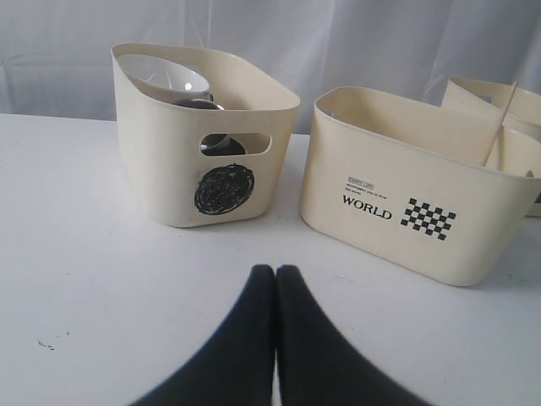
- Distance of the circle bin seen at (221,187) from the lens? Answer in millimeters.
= 434
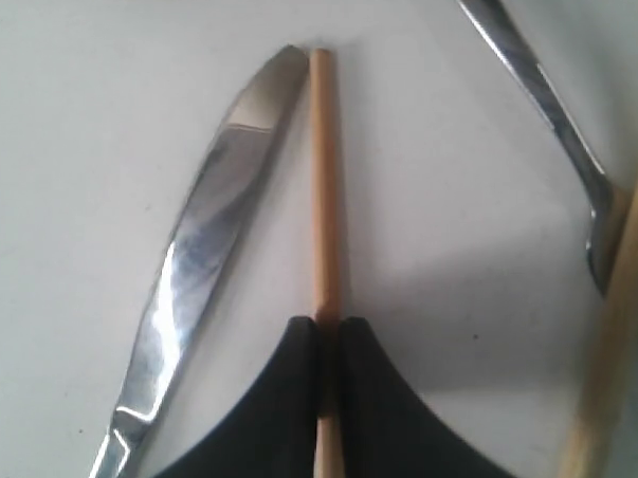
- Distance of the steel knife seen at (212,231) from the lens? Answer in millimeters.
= 130
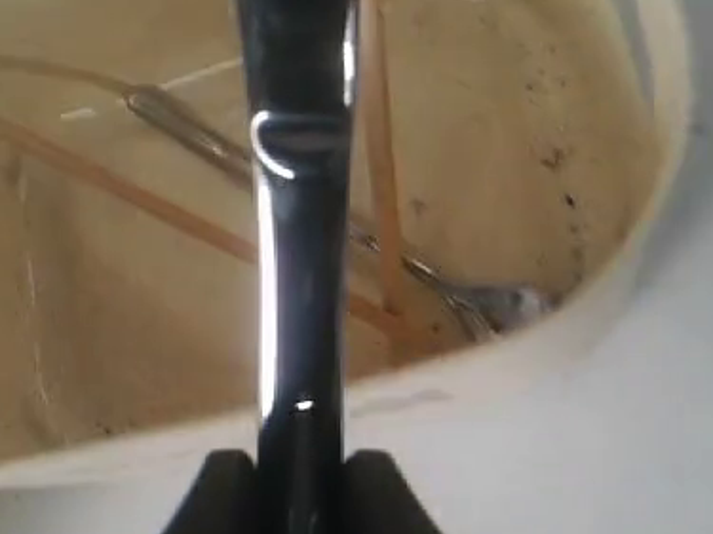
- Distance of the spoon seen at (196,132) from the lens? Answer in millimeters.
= 370
